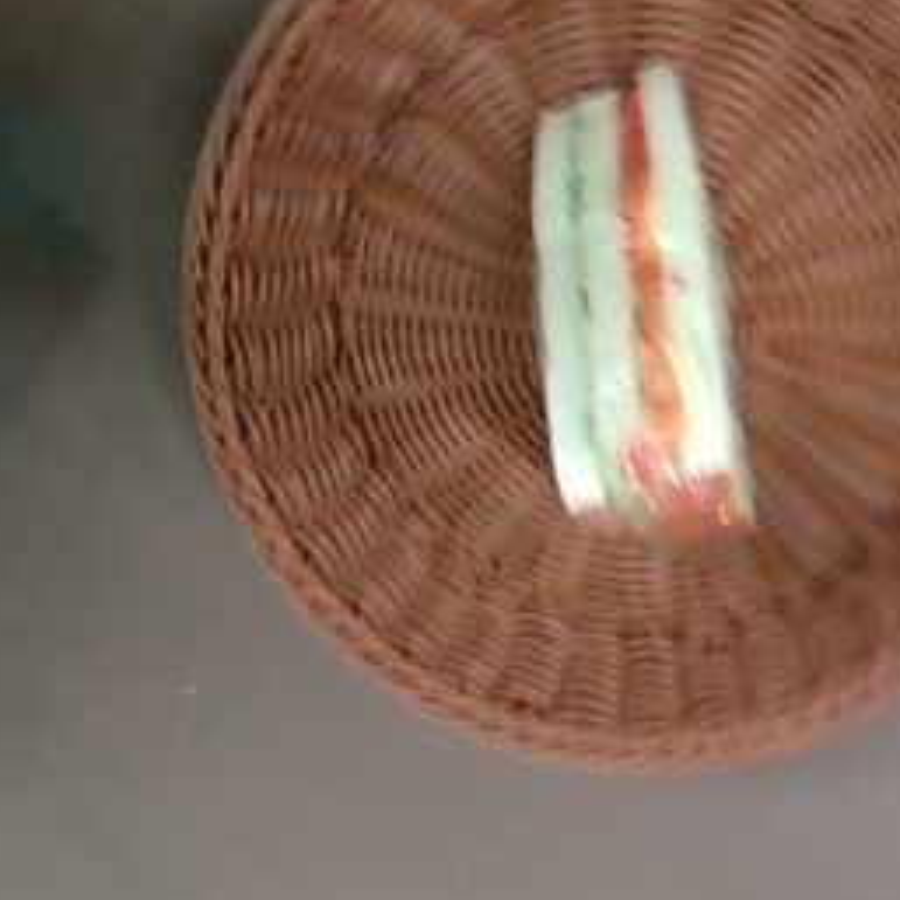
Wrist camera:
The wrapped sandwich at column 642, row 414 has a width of 5 centimetres.
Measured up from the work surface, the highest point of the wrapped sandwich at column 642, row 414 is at 12 centimetres.
